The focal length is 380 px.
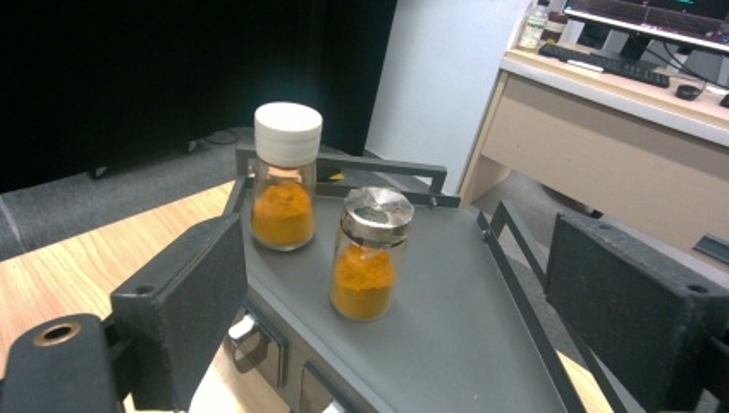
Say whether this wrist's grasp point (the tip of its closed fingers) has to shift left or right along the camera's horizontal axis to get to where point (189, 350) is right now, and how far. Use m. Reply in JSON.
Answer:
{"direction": "left", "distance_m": 0.042}

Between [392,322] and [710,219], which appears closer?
[392,322]

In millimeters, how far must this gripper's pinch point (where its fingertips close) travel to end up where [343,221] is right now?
175

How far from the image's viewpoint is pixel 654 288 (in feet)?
0.221

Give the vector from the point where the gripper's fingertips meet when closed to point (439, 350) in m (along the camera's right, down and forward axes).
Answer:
(0.053, 0.111, 0.193)

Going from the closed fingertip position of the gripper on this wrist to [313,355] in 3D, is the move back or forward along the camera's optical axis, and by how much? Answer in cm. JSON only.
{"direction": "forward", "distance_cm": 15.2}

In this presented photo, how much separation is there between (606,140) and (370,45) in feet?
3.428

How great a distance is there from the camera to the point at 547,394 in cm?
28.7

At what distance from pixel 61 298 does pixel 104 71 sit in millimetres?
1238

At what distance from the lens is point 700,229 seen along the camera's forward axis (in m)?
1.221

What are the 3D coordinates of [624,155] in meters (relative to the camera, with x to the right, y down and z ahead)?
(0.908, -0.178, 1.293)

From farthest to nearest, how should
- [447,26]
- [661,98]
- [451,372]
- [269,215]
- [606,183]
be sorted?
[447,26], [606,183], [661,98], [269,215], [451,372]

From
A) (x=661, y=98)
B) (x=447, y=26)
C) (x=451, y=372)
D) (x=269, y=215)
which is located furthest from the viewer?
(x=447, y=26)

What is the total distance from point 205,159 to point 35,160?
0.652 meters

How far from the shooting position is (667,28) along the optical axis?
4.163 feet

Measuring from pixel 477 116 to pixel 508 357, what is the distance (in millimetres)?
1474

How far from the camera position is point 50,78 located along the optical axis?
1236 mm

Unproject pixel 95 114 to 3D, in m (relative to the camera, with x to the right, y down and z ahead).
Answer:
(-0.996, -0.343, 1.378)

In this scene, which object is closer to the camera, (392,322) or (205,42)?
(392,322)

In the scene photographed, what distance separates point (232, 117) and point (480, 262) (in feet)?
5.465

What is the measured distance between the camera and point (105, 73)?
1339mm

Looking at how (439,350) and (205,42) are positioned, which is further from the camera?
(205,42)

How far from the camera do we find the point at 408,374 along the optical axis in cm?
28.3

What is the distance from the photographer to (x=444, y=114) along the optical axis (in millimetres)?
1747

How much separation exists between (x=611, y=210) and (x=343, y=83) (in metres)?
1.248

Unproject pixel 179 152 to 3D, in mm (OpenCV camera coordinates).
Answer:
(-909, -269, 1840)

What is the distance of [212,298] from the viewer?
8.0cm
